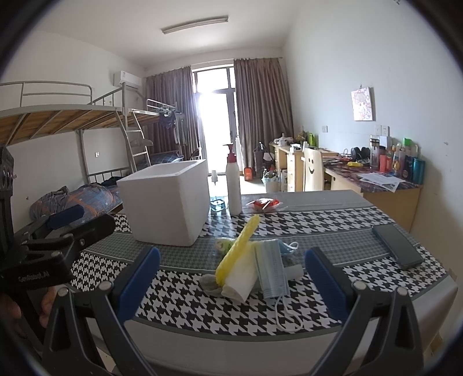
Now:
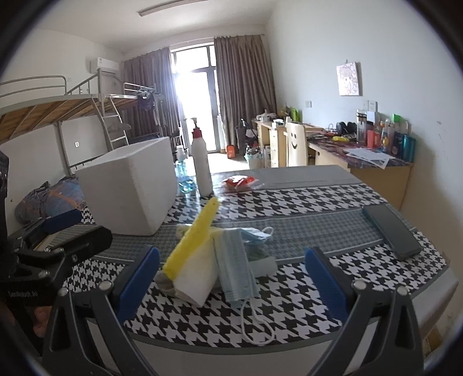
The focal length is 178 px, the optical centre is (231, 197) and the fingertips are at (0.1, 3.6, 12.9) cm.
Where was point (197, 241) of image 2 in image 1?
[243, 250]
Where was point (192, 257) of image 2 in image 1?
[238, 262]
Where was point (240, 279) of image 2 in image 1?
[276, 280]
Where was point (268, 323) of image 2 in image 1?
[297, 316]
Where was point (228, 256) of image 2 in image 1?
[268, 261]
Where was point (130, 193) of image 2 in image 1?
[173, 208]
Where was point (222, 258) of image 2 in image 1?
[263, 263]
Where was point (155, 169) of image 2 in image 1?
[196, 188]
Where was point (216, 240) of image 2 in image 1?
[258, 249]
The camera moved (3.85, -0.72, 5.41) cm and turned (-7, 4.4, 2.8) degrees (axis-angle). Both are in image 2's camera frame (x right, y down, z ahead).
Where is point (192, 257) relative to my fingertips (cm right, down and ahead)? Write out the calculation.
Same point in image 1: (238, 262)
Lens distortion: too large to triangulate
Depth by eye ≈ 17.3 cm
Right of the camera ≈ -4.1 cm
Down from the camera ≈ 6.2 cm
From the fingertips = (right, down, depth) − fingertips = (-4.1, 6.2, 17.3) − (0.1, 3.6, 12.9) = (-4.2, 2.6, 4.4) cm
Between the fingers? no
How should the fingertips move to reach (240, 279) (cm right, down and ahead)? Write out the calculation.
Same point in image 1: (276, 280)
Lens distortion: too large to triangulate
Depth by eye ≈ 17.2 cm
Right of the camera ≈ 0.9 cm
Down from the camera ≈ 8.7 cm
From the fingertips = (right, down, depth) − fingertips = (0.9, 8.7, 17.2) − (0.1, 3.6, 12.9) = (0.8, 5.1, 4.3) cm
Between the fingers? no
